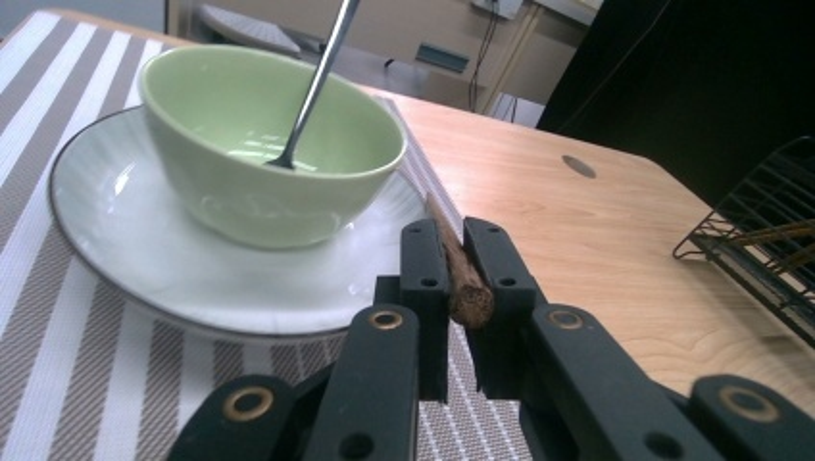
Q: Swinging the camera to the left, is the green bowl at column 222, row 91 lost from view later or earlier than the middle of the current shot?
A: later
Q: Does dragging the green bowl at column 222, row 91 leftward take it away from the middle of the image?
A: yes
